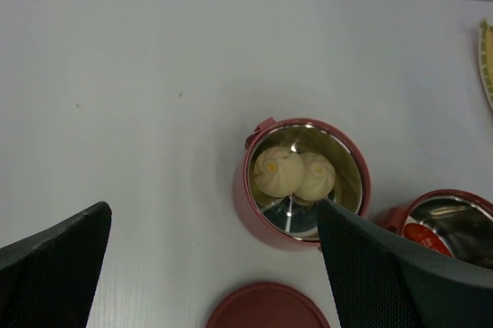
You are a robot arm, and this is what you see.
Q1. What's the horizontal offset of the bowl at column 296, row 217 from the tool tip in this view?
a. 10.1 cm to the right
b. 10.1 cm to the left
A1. a

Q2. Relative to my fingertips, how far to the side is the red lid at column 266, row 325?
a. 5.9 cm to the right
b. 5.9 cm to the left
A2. a

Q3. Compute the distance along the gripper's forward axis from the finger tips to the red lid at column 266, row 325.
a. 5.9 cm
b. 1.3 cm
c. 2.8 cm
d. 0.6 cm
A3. c

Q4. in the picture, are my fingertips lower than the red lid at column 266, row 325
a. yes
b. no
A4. b

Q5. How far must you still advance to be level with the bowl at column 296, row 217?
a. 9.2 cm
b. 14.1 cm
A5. b

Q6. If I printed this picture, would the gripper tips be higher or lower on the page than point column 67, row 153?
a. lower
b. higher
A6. a

